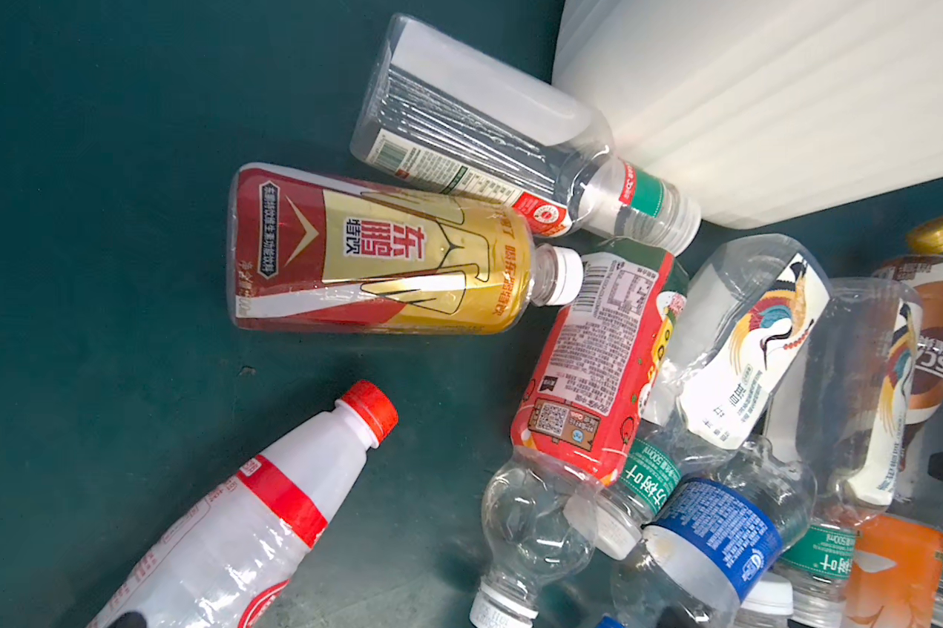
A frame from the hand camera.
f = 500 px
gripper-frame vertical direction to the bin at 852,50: up
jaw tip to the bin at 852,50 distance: 9.8 inches
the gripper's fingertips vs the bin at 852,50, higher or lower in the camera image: lower
